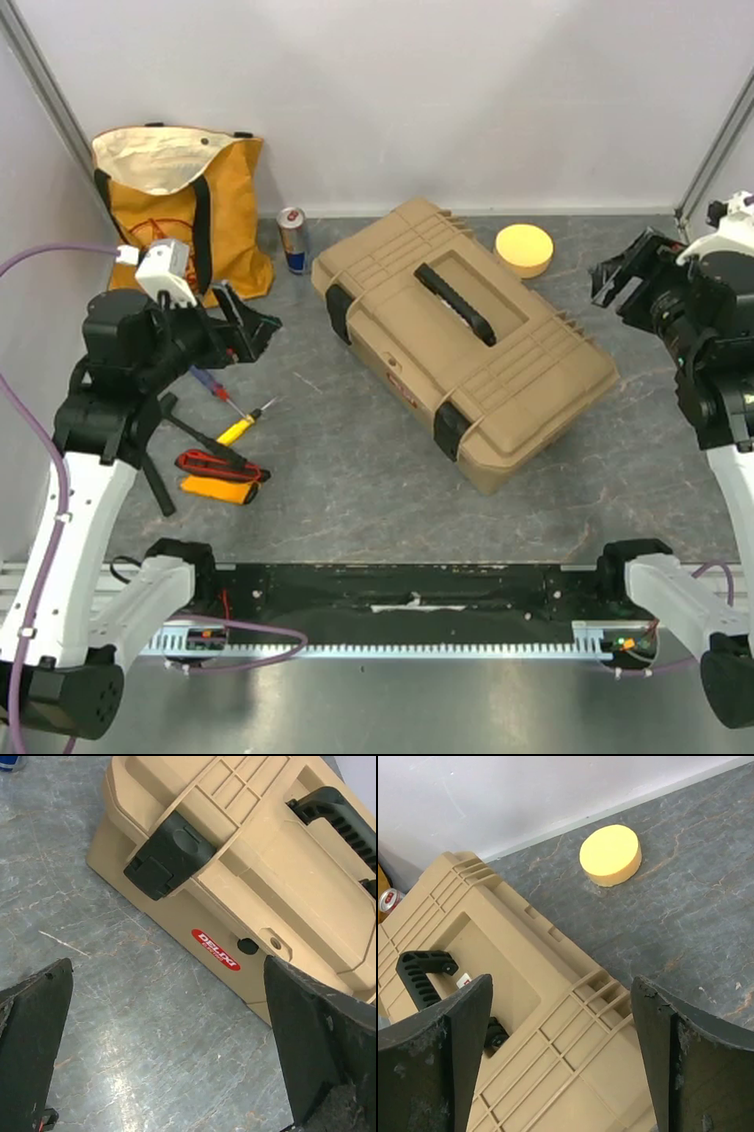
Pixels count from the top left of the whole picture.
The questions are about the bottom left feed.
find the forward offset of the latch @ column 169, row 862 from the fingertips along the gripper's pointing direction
Roughly 16.2 centimeters
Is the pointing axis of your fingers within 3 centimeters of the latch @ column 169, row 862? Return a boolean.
False
